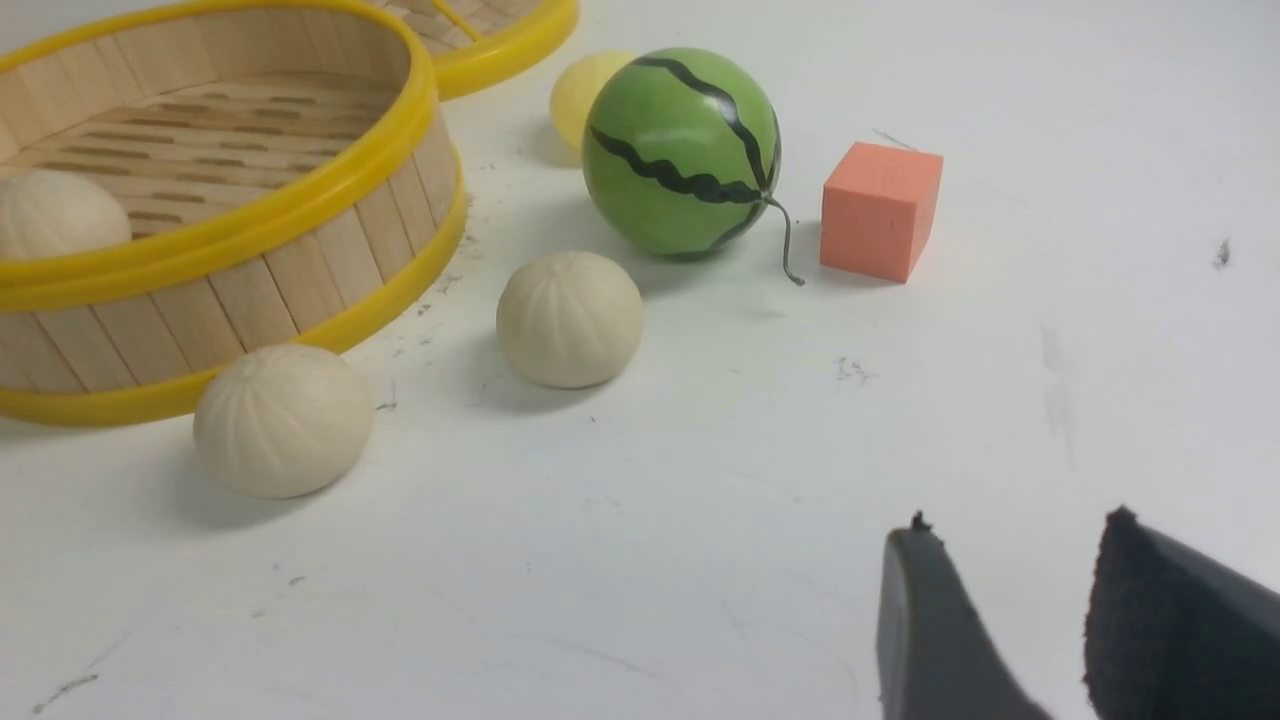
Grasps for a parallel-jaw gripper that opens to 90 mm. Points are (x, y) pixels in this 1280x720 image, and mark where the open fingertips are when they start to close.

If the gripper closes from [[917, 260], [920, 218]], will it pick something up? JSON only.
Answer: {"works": false, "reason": "too_narrow"}

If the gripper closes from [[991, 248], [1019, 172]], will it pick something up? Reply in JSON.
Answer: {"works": false, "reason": "misses"}

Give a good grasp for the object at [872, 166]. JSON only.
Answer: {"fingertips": [[810, 218], [955, 249]]}

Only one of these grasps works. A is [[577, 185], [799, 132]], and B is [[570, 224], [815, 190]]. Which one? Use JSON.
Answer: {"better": "A", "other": "misses"}

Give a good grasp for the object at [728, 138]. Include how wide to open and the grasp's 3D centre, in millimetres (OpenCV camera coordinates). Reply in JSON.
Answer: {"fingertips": [[577, 139], [793, 150]], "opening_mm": 83, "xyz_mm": [8, -86, 339]}

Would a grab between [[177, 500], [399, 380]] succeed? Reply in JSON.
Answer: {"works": true}

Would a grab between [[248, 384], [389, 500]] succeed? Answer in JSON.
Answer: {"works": false, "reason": "blocked"}

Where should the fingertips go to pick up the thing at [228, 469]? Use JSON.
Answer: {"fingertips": [[176, 512], [408, 382]]}

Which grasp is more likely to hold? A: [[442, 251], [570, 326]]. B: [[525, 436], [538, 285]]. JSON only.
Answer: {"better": "B", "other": "finger_hits_object"}

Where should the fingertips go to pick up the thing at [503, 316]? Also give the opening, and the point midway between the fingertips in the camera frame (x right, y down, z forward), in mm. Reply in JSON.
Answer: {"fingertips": [[451, 351], [698, 333]], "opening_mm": 88, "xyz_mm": [-30, -12, 318]}

